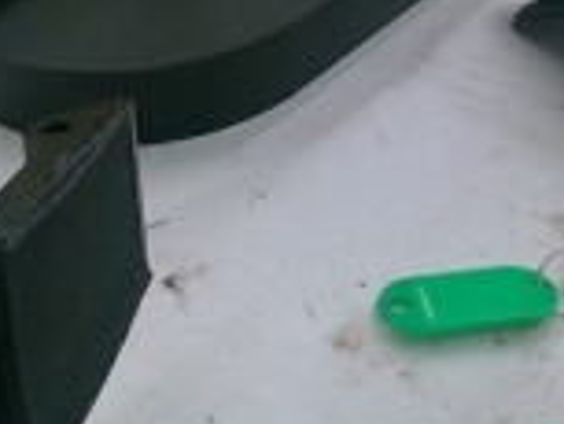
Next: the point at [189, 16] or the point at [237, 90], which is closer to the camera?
The point at [237, 90].

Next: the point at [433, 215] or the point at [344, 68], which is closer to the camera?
The point at [433, 215].

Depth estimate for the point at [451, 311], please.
20.8 centimetres.

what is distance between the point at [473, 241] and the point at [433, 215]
1.5 centimetres.

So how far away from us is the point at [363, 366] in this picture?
20.4 centimetres.

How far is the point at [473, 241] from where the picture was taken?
23.1 centimetres.

